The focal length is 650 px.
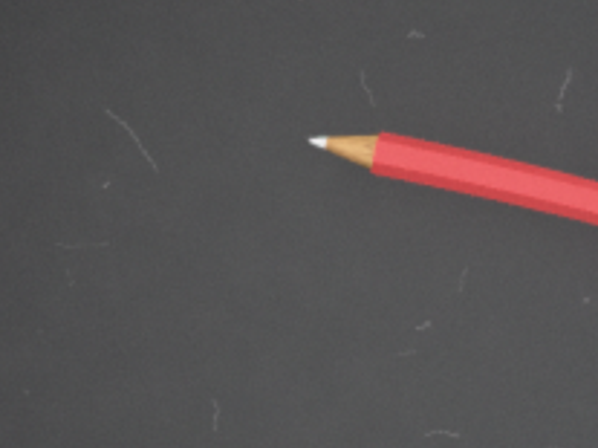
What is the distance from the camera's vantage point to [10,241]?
187 millimetres

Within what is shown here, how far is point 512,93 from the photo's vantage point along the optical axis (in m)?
0.156

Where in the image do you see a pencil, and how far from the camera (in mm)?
(538, 189), 146 mm

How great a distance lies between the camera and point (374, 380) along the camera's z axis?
0.165 meters

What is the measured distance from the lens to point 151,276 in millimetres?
177

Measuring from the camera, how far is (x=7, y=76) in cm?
18.6

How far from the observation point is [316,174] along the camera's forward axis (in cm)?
16.7

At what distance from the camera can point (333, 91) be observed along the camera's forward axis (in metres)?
0.166

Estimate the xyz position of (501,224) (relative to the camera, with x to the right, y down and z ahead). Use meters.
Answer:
(0.050, -0.001, 0.158)

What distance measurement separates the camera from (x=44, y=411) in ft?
0.612

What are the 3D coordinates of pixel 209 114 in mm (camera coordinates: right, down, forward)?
(-24, -29, 173)
